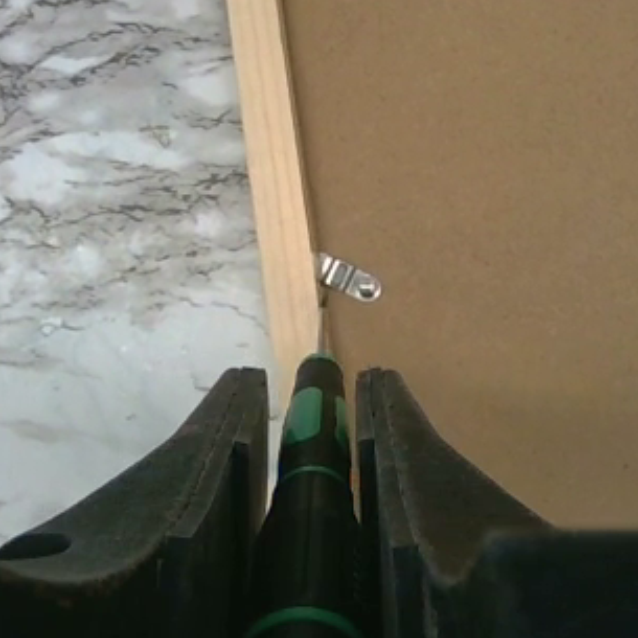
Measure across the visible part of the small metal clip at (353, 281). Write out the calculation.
Physical size ≈ 1.9 cm
Opposite edges: (318, 267), (380, 292)
Apparent size = √((380 - 318)² + (292 - 267)²) = 67 px
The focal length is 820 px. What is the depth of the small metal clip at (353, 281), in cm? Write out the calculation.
Depth = focal length · physical size / apparent size = 820 · 1.9 / 67 = 23.3 cm
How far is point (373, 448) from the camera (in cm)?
10.4
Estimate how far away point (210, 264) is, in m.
0.252
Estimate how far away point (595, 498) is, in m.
0.229
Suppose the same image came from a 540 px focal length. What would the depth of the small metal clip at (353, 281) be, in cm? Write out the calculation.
Depth = focal length · physical size / apparent size = 540 · 1.9 / 67 = 15.3 cm
